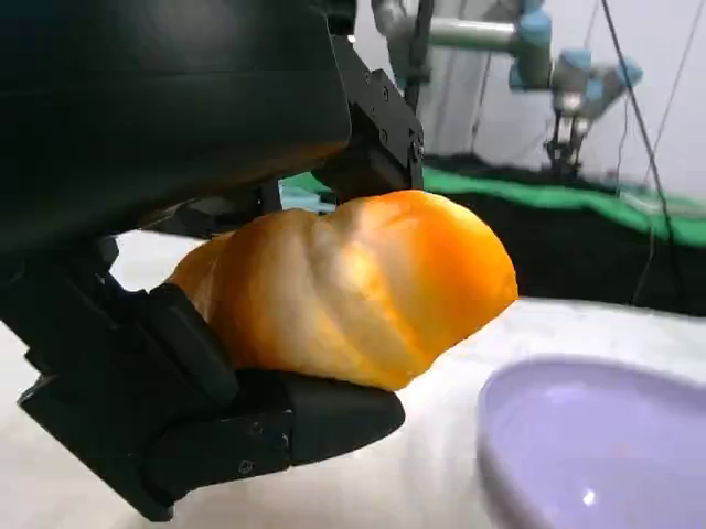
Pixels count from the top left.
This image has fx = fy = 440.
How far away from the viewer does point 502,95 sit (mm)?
Its depth is about 1518 mm.

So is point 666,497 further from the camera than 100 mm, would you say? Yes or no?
Yes

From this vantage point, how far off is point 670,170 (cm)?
Roughly 172.5 cm from the viewpoint.

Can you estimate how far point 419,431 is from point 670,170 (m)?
Somewhere around 1.971 m.

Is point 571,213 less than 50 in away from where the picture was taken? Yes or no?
Yes

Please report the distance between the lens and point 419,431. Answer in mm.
The camera is 249 mm from point 419,431.

